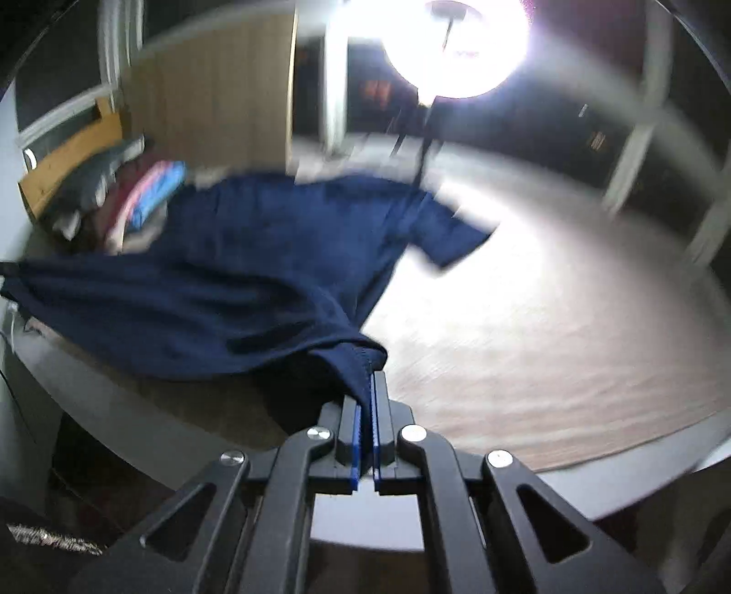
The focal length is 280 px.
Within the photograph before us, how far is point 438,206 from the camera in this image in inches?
18.20

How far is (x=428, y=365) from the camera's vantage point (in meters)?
0.28

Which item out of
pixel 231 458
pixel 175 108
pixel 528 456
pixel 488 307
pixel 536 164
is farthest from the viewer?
pixel 536 164

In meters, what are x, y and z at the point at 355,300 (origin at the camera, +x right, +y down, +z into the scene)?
(-0.010, -0.005, 0.315)

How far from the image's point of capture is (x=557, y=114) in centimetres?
53.1

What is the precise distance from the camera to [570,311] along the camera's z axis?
0.33m

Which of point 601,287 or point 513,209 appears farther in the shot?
point 513,209

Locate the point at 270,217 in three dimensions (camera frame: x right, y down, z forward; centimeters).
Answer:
(-14.9, -14.0, 41.8)

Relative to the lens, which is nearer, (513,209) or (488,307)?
(488,307)

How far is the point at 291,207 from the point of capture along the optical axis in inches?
17.41

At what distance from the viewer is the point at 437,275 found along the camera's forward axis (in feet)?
1.20

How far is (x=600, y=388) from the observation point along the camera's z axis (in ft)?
0.82

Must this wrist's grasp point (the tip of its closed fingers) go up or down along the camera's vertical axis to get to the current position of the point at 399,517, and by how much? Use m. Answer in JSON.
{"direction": "down", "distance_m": 0.137}

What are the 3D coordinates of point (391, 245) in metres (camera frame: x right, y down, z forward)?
(0.039, -0.086, 0.395)

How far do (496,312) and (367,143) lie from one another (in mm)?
608

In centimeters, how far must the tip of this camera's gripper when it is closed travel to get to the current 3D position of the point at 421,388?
14.9

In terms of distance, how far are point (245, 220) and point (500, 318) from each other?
0.40 metres

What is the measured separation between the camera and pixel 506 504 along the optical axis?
0.05m

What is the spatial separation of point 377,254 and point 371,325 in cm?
11.3

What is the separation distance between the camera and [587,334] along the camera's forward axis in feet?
1.00

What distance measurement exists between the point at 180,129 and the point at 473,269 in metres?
0.77

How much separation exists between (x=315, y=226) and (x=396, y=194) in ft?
0.55

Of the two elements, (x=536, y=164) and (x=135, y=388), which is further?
(x=536, y=164)

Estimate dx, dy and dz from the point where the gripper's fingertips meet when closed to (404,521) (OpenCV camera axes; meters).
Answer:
(0.032, 0.140, 0.050)

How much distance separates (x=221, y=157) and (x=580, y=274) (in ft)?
2.69

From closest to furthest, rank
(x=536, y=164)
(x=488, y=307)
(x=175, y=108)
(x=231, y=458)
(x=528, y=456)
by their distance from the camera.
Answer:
(x=231, y=458) → (x=528, y=456) → (x=488, y=307) → (x=175, y=108) → (x=536, y=164)

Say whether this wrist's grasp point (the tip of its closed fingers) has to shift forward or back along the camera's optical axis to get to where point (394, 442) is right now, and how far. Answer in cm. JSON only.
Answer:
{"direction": "back", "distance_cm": 5.0}
